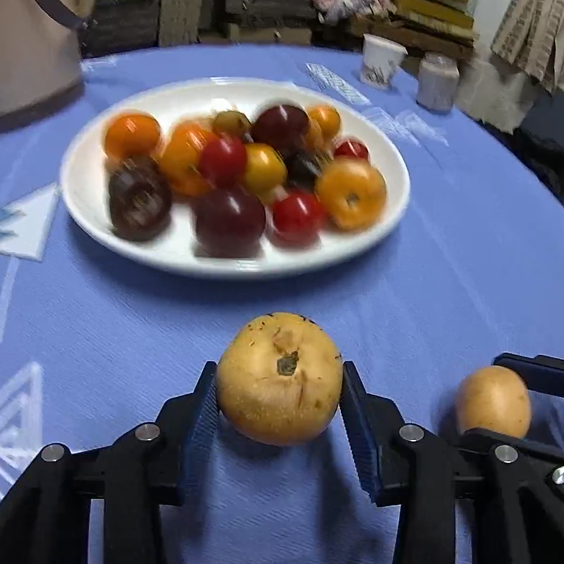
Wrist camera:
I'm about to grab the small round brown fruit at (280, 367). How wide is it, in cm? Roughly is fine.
4 cm

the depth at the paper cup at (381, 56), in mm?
416 mm

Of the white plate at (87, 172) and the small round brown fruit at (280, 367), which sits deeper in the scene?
the white plate

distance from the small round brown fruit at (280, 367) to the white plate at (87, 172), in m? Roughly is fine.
0.21 m

